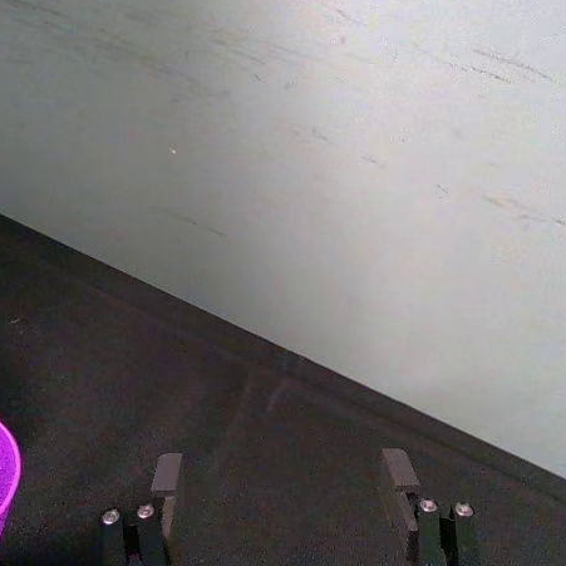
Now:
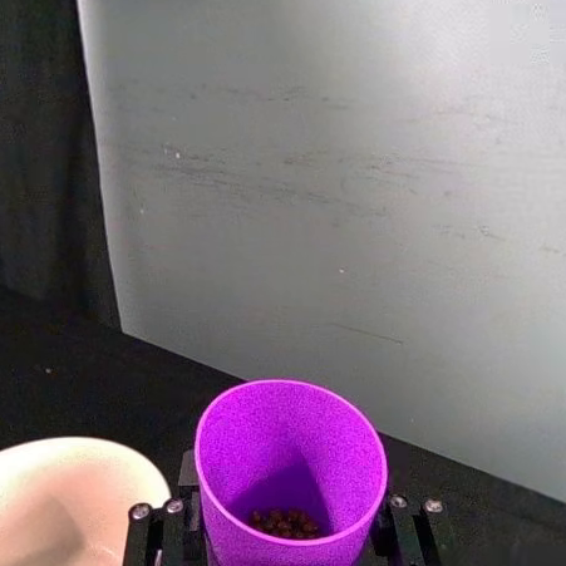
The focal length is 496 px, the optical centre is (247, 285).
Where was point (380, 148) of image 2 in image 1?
[231, 22]
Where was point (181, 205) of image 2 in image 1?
[0, 44]
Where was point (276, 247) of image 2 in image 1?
[107, 115]
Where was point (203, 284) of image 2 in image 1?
[21, 146]
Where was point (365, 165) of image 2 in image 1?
[213, 37]
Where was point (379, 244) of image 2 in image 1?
[215, 128]
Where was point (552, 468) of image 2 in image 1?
[335, 364]
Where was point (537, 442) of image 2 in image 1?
[327, 340]
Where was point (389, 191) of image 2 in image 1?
[233, 72]
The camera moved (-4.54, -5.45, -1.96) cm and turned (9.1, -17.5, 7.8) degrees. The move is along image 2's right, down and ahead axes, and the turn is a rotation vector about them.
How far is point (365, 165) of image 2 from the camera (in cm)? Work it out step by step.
Same point in image 1: (213, 37)
Lens distortion: small
With the camera's turn undone = (213, 37) rotated by (-9.1, 17.5, -7.8) degrees = (337, 122)
Shift in y = 122 - 165 = -43 px
Pixels from centre = 122 - 285 = -163 px
Depth = (focal length * move down - pixels from centre * move ahead) / shift = (496 * (-5.45) - (-163) * (-1.96)) / (-43) = (-2703.2 - 319.48) / (-43) = -3022.68 / (-43) = 70.3 cm
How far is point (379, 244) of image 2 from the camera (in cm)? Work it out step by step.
Same point in image 1: (215, 128)
Lens distortion: small
With the camera's turn undone = (215, 128) rotated by (-9.1, 17.5, -7.8) degrees = (351, 204)
Shift in y = 204 - 244 = -40 px
Pixels from centre = 204 - 285 = -81 px
Depth = (focal length * move down - pixels from centre * move ahead) / shift = (496 * (-5.45) - (-81) * (-1.96)) / (-40) = (-2703.2 - 158.76) / (-40) = -2861.96 / (-40) = 71.5 cm
